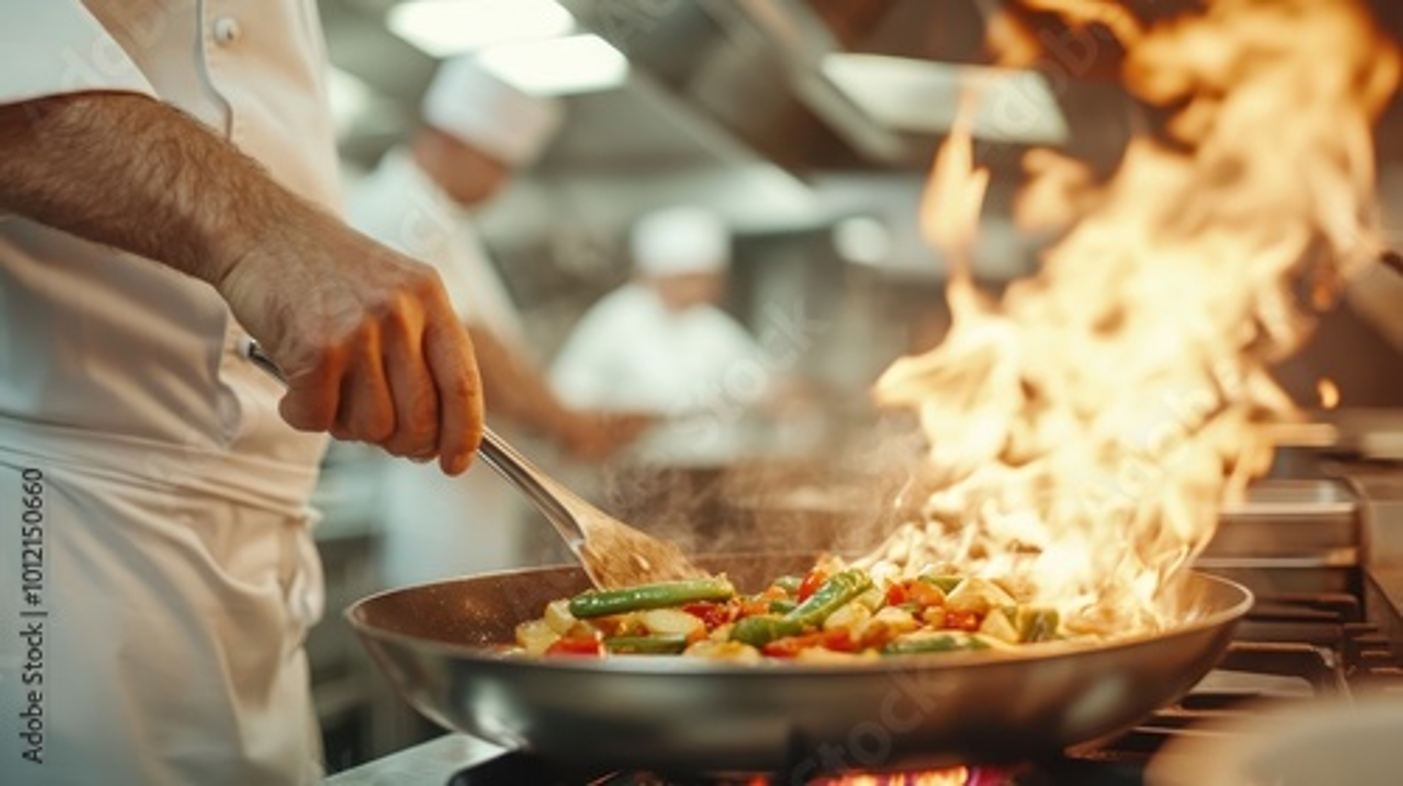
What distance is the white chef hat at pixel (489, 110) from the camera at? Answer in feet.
From the viewpoint of this photo, the white chef hat at pixel (489, 110) is 12.4 feet away.
